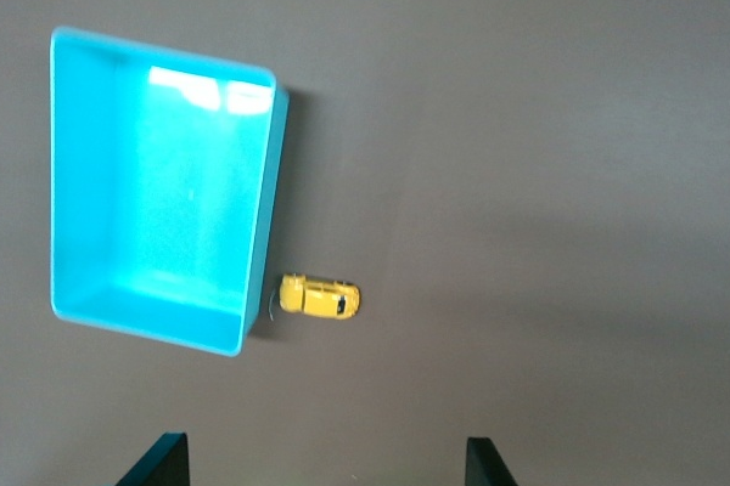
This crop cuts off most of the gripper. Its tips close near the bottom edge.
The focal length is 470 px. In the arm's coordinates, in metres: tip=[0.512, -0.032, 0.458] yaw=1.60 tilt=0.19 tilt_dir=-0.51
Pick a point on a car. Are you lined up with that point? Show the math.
Car: at (320, 298)
Where the gripper would land: (385, 244)
Error right in the image ≈ -0.082 m
Error up in the image ≈ -0.065 m
Image right, in the arm's axes = (cos(yaw), sin(yaw)) = (cos(1.60), sin(1.60)) = (-0.029, 1.000)
Image up, in the arm's axes = (-sin(yaw), cos(yaw)) = (-1.000, -0.029)
Move = error right * image right + error up * image up = -0.082 * (-0.029, 1.000) + (-0.065) * (-1.000, -0.029) = (0.067, -0.080) m
New position = tip + move = (0.512, -0.032) + (0.067, -0.080) = (0.579, -0.112) m
Distance to move = sqrt(0.067^2 + (-0.080)^2) = 0.104 m
Lined up (within 0.02 m)? 0.104 >= 0.02, so no
